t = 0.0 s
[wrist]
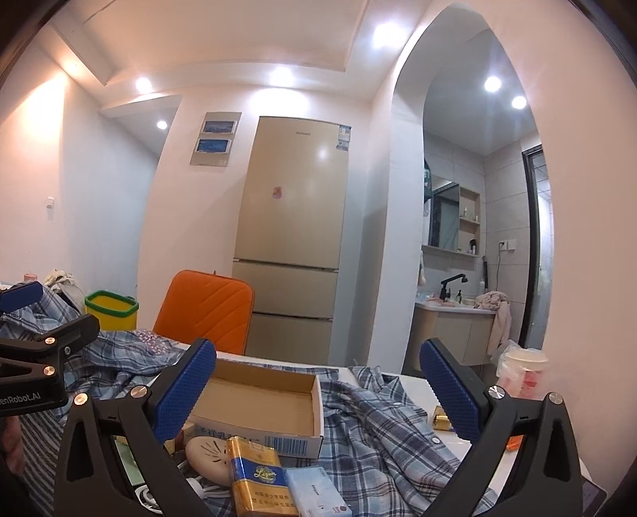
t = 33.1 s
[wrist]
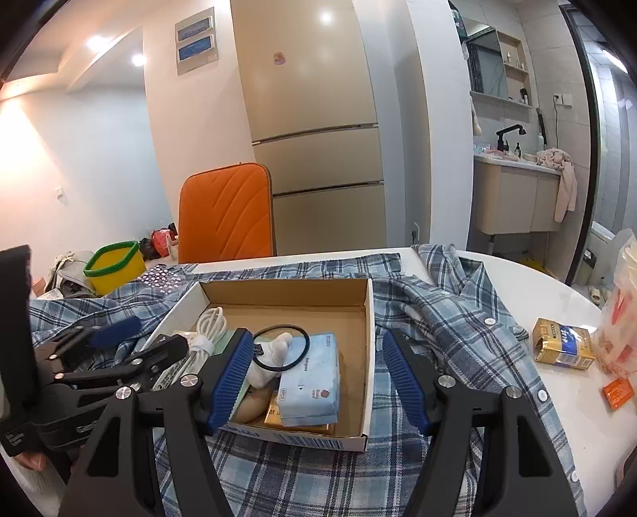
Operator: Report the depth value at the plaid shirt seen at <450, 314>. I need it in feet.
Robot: 0.7 feet
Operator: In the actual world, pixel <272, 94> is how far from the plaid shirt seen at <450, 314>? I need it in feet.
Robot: 3.2 feet
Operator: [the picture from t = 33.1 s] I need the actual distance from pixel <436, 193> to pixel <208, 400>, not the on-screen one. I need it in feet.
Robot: 3.9 feet
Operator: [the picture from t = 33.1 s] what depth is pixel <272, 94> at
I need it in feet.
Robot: 2.6 feet
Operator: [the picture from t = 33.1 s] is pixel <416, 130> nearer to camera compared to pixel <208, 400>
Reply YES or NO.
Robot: NO
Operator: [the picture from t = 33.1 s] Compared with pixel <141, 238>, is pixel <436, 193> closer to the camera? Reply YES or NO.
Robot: YES
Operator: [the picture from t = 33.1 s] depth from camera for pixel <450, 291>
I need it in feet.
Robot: 0.9 feet
